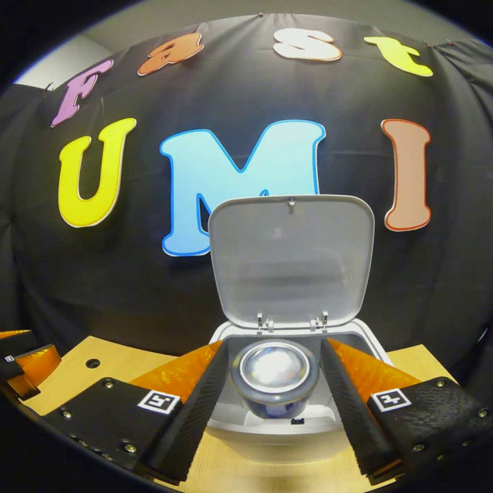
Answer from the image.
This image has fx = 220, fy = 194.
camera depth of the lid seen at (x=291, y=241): 9.6 inches
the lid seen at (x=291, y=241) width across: 7.4 inches
